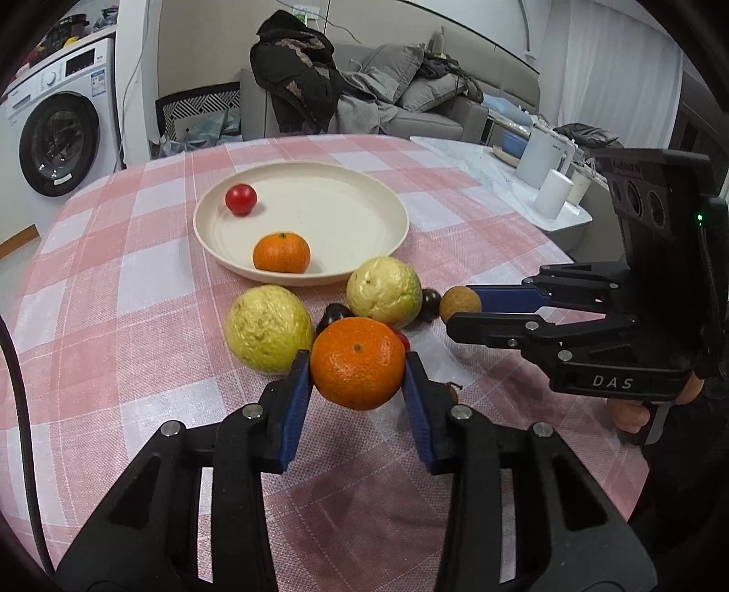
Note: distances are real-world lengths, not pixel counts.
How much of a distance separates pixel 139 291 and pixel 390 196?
0.256 m

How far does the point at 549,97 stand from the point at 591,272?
3583mm

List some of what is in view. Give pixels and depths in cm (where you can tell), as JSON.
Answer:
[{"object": "cream plate", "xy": [392, 215], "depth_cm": 27.1}, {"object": "cherry tomato", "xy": [240, 198], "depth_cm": 24.1}, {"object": "checked table", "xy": [114, 318]}]

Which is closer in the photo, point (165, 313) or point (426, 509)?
point (426, 509)

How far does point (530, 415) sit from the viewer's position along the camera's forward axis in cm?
15.4

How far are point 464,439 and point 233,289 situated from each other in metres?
0.183

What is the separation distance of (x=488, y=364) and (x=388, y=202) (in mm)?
186

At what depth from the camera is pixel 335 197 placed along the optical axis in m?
0.300

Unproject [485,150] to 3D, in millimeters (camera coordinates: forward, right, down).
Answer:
(1002, 545, -571)

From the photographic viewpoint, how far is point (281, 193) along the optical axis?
28.9 centimetres

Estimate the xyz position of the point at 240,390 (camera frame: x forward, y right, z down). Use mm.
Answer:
(145, -68, 62)

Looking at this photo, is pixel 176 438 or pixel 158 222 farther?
pixel 158 222

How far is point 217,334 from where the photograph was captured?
16.7 centimetres

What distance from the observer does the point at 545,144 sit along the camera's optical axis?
0.704 m

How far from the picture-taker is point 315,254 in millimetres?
232

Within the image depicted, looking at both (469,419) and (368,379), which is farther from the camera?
(368,379)

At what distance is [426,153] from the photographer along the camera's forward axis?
497 millimetres

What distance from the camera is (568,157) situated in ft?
2.384
